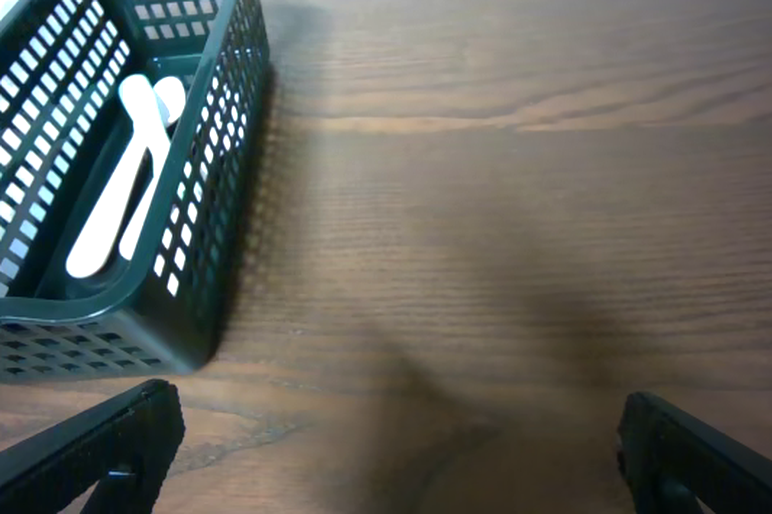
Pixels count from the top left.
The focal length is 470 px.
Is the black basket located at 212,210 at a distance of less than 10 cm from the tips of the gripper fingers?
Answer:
Nope
